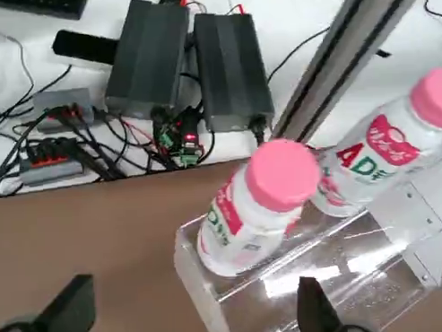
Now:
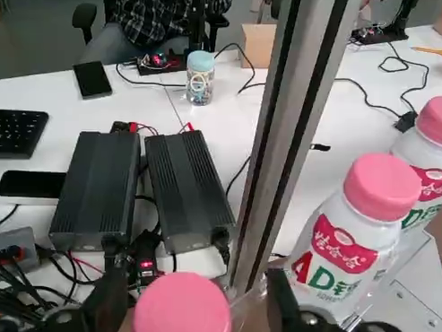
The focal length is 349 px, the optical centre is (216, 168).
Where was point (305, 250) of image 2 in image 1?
[356, 142]
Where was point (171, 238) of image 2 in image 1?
[214, 117]
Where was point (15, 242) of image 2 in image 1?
[75, 100]
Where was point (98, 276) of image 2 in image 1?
[145, 141]
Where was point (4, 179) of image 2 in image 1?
[58, 37]
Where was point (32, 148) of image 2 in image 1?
[81, 9]
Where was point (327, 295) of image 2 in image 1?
[365, 179]
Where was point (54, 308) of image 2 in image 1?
[110, 161]
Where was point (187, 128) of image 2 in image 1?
[238, 10]
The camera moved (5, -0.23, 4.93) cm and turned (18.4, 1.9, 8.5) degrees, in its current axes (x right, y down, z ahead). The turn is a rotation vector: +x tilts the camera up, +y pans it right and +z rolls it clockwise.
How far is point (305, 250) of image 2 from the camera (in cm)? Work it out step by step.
Same point in image 1: (356, 142)
Lens distortion: small
Without the rotation = (356, 142) rotated by (-18.4, -1.9, -8.5) degrees = (348, 235)
Disparity in x = 348 - 305 = 43 px
Pixels from centre = 348 - 216 = 132 px
Depth = (focal length * move right - pixels from centre * move ahead) / disparity = (349 * 5 - 132 * 4.93) / 43 = (1745 - 650.76) / 43 = 1094.24 / 43 = 25.4 cm
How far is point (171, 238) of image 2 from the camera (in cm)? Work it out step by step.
Same point in image 1: (214, 117)
Lens distortion: small
Without the rotation = (214, 117) rotated by (-18.4, -1.9, -8.5) degrees = (203, 231)
Disparity in x = 203 - 171 = 32 px
Pixels from centre = 203 - 216 = -13 px
Depth = (focal length * move right - pixels from centre * move ahead) / disparity = (349 * 5 - (-13) * 4.93) / 32 = (1745 - (-64.09)) / 32 = 1809.09 / 32 = 56.5 cm
